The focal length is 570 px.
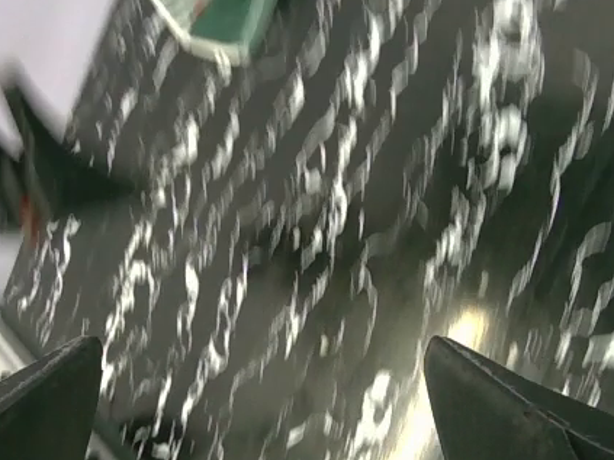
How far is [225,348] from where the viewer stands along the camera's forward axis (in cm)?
48.1

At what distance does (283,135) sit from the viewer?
0.492 meters

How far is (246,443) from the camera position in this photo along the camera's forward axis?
0.448m

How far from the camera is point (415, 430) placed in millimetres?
371

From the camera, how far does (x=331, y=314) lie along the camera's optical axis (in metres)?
0.427

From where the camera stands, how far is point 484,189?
0.381m

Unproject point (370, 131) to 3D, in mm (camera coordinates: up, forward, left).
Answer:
(74, 441, -47)

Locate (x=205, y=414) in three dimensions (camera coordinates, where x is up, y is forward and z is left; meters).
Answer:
(-0.160, 0.479, 0.089)

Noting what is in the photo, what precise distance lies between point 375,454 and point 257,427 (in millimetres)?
106

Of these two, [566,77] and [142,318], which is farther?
[142,318]

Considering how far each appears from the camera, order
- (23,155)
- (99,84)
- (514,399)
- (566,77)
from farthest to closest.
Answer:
1. (99,84)
2. (566,77)
3. (23,155)
4. (514,399)

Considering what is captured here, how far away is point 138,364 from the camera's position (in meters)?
0.541

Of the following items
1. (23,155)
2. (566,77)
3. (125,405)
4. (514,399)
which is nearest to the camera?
(514,399)

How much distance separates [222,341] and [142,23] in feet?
1.262

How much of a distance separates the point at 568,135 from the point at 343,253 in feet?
0.550

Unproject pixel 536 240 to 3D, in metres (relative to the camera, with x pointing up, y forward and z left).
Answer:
(-0.007, 0.356, -0.139)

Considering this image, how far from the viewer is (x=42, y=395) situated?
105 millimetres

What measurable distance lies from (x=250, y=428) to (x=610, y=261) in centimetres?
28.5

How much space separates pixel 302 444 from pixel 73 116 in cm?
50.4

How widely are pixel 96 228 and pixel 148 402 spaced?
214 millimetres

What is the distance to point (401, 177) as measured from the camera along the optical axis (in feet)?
1.370

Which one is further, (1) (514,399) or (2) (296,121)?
(2) (296,121)
